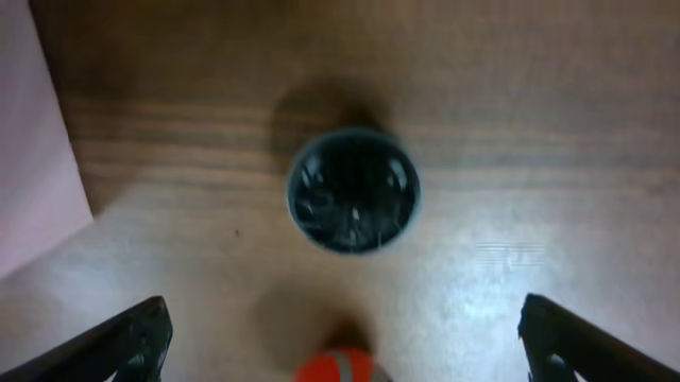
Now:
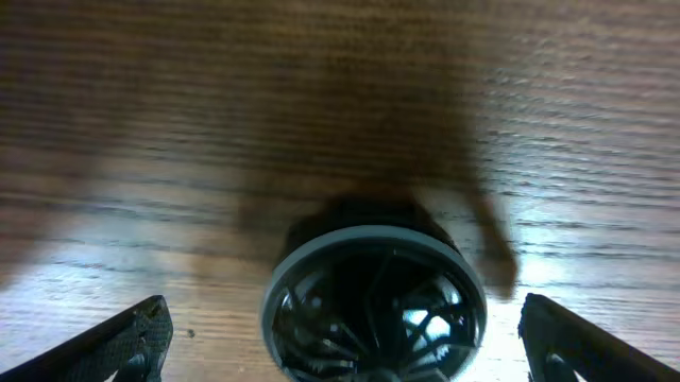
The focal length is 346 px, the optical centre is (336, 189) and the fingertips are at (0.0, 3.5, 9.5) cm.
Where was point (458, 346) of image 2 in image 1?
[405, 201]
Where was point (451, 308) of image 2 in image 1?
[397, 177]
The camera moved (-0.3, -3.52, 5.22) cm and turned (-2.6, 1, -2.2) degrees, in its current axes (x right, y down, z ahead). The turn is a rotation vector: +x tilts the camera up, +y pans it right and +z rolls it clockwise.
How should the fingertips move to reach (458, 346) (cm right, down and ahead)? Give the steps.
In image 1: (405, 201)
Lens distortion: small
Without the rotation = (405, 201) rotated by (2.6, -1, 2.2) degrees = (398, 188)
Parallax in y = 188 - 346 = -158 px
Pixels from centre = 188 - 189 = -1 px
Depth = (focal length * move down - pixels from centre * move ahead) / parallax = (346 * (-3.52) - (-1) * 5.22) / (-158) = (-1217.92 - (-5.22)) / (-158) = -1212.7 / (-158) = 7.7 cm
Right of the camera = (x - centre x) * depth / focal length = (458 - 336) * 7.7 / 346 = 2.7 cm
Down from the camera = (y - centre y) * depth / focal length = (346 - 189) * 7.7 / 346 = 3.5 cm
From the fingertips = (right, down, depth) - fingertips = (2.7, 3.5, 7.7) - (0.0, 3.5, 9.5) = (2.7, 0.0, -1.8) cm
Between the fingers? maybe
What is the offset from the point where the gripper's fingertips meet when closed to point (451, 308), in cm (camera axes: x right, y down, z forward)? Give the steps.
In image 1: (397, 177)
Lens distortion: small
Without the rotation = (397, 177) rotated by (2.6, -1, 2.2) degrees = (392, 164)
Parallax in y = 164 - 308 = -144 px
Pixels from centre = 164 - 189 = -25 px
Depth = (focal length * move down - pixels from centre * move ahead) / parallax = (346 * (-3.52) - (-25) * 5.22) / (-144) = (-1217.92 - (-130.5)) / (-144) = -1087.42 / (-144) = 7.6 cm
Right of the camera = (x - centre x) * depth / focal length = (451 - 336) * 7.6 / 346 = 2.5 cm
Down from the camera = (y - centre y) * depth / focal length = (308 - 189) * 7.6 / 346 = 2.6 cm
From the fingertips = (right, down, depth) - fingertips = (2.5, 2.6, 7.6) - (0.0, 3.5, 9.5) = (2.5, -0.9, -1.9) cm
Between the fingers? maybe
